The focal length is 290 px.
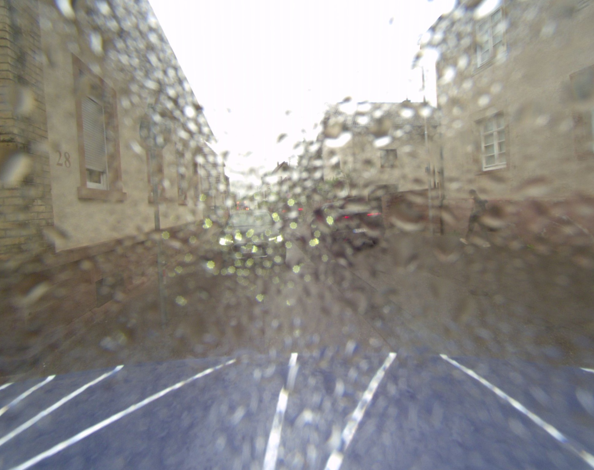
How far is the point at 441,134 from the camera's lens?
9.84 meters

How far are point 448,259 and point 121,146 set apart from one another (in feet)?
25.5

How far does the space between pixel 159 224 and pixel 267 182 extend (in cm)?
6338

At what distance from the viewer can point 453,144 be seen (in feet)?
30.7

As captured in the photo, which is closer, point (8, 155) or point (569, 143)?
point (8, 155)

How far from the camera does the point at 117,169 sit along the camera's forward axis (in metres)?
5.30

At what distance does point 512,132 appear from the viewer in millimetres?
7059

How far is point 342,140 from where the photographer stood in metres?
22.1

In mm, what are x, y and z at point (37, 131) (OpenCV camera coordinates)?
(-3064, -1224, 3319)

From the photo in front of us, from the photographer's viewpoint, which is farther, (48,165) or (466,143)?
(466,143)

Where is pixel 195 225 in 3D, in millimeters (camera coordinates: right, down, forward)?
(-4106, -399, 11787)

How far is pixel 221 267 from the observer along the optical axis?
7231mm

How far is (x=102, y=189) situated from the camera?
506cm

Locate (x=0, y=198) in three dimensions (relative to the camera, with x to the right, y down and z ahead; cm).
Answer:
(-291, -36, 281)

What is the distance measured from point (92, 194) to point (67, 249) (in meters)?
1.46

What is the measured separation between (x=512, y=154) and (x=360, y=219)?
4062 millimetres

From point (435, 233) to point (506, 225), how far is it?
3.31 m

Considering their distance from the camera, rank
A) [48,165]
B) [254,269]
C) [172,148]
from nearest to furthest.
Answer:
[48,165] → [254,269] → [172,148]

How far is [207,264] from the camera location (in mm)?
8635

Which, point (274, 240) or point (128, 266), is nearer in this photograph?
point (128, 266)

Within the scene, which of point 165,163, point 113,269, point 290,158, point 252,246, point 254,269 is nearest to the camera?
point 113,269

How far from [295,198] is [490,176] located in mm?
38863

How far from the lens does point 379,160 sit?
20511mm
